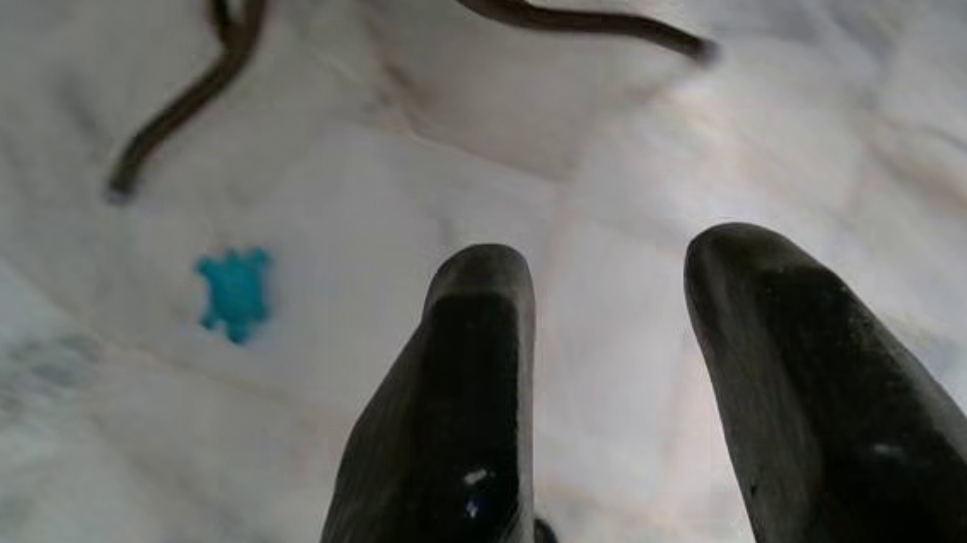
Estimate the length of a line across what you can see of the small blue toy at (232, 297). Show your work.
Physical size ≈ 9.2 cm
Edges: (232, 250), (232, 342)
Apparent size = 342 − 250 = 92 px
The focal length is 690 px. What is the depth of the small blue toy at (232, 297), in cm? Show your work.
Depth = focal length × physical size ÷ apparent size = 690 × 9.2 ÷ 92 = 69.0 cm
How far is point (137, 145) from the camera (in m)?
0.654
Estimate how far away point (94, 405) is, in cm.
65.5
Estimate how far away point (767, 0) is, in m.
0.793
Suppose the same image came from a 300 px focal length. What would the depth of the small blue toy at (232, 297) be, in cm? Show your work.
Depth = focal length × physical size ÷ apparent size = 300 × 9.2 ÷ 92 = 30.0 cm
